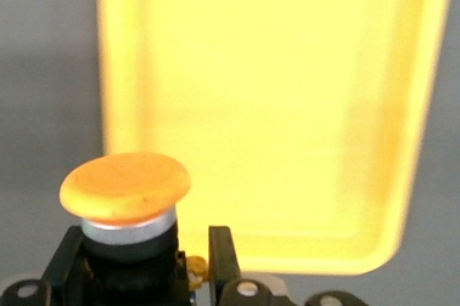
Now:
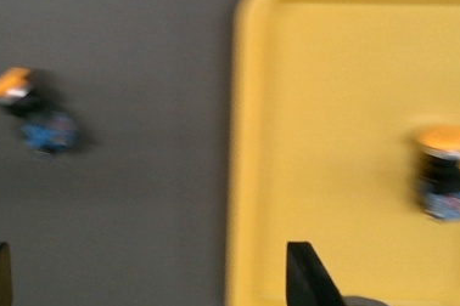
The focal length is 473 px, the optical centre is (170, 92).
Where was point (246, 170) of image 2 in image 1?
[116, 100]
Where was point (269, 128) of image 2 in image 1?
[143, 58]
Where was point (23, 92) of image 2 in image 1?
out of view
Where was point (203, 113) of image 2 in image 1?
[78, 43]
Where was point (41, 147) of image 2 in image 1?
out of view
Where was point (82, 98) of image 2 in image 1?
out of view
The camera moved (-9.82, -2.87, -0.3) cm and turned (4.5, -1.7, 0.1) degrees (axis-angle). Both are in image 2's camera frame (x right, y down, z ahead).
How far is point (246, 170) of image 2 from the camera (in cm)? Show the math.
In image 1: (116, 100)
Lens distortion: small
With the camera's turn undone = (116, 100) rotated by (-4.5, 1.7, -0.1) degrees = (130, 137)
Parallax in x = 130 − 246 = -116 px
Pixels from centre = 130 − 170 = -40 px
Depth = (focal length × move right − pixels from centre × move ahead) / parallax = (473 × (-9.82) − (-40) × (-0.3)) / (-116) = (-4644.86 − 12) / (-116) = -4656.86 / (-116) = 40.1 cm
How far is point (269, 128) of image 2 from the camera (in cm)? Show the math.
In image 1: (143, 58)
Lens distortion: small
With the camera's turn undone = (143, 58) rotated by (-4.5, 1.7, -0.1) degrees = (157, 95)
Parallax in x = 157 − 269 = -112 px
Pixels from centre = 157 − 170 = -13 px
Depth = (focal length × move right − pixels from centre × move ahead) / parallax = (473 × (-9.82) − (-13) × (-0.3)) / (-112) = (-4644.86 − 3.9) / (-112) = -4648.76 / (-112) = 41.5 cm
